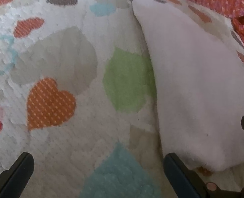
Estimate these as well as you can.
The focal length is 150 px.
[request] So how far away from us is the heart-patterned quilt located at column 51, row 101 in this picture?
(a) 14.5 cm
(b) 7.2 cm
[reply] a
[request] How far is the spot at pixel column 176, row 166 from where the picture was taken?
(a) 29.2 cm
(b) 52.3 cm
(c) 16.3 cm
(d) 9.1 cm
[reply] d
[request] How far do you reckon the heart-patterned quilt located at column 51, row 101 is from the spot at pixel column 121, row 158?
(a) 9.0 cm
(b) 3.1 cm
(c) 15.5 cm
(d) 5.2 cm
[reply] a
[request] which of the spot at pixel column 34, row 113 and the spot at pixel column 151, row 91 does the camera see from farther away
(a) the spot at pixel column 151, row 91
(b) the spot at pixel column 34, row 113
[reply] a
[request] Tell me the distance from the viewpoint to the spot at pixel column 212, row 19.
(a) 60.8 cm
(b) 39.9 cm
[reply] b
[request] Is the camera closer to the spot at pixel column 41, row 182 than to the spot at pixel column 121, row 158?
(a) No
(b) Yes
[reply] b
